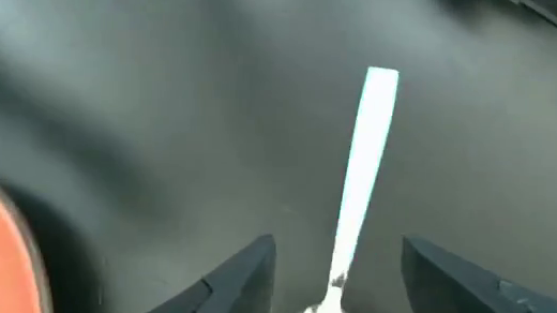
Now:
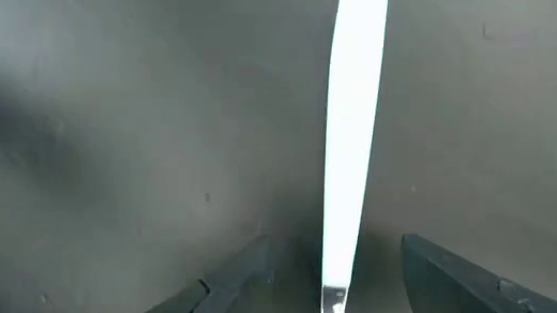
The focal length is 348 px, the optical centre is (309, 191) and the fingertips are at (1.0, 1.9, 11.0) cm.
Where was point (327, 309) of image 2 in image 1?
[333, 279]
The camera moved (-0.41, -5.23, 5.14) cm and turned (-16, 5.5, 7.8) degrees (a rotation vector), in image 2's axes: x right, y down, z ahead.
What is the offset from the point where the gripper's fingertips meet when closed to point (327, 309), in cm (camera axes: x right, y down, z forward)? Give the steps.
In image 1: (333, 279)
Lens distortion: small
Without the rotation = (333, 279) rotated by (16, -5.5, -7.8) degrees = (304, 178)
Parallax in y = 178 - 309 = -131 px
Pixels from centre = 178 - 191 = -13 px
Depth = (focal length * move down - pixels from centre * move ahead) / parallax = (348 * (-5.23) - (-13) * 5.14) / (-131) = (-1820.04 - (-66.82)) / (-131) = -1753.22 / (-131) = 13.4 cm
Right of the camera = (x - centre x) * depth / focal length = (327 - 309) * 13.4 / 348 = 0.7 cm
Down from the camera = (y - centre y) * depth / focal length = (309 - 191) * 13.4 / 348 = 4.5 cm
From the fingertips = (right, down, depth) - fingertips = (0.7, 4.5, 13.4) - (1.0, 1.9, 11.0) = (-0.3, 2.6, 2.4) cm
Between the fingers? no
